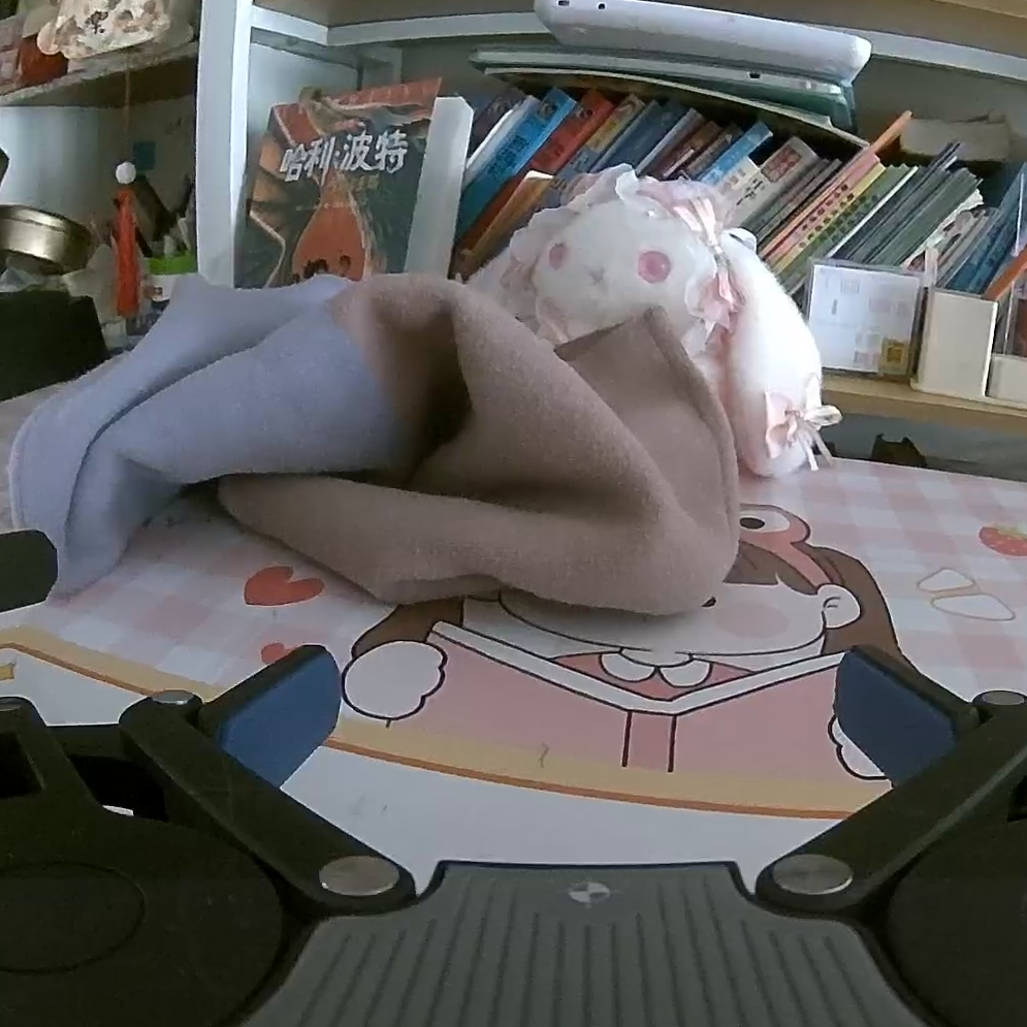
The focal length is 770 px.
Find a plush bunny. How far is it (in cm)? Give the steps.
Pixel: (622, 248)
Edges: (545, 210), (819, 387)
Size in the image = sqrt((819 - 545)^2 + (387 - 210)^2) = 326 px
Actual size: about 19.3 cm
Distance = focal length * actual size / size in the image = 770 * 19.3 / 326 = 45.6 cm
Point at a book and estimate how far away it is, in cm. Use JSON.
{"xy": [353, 192], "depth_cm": 48.9}
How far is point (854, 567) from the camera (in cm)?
34.3
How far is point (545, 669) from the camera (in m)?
0.260
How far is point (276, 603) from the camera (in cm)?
28.6
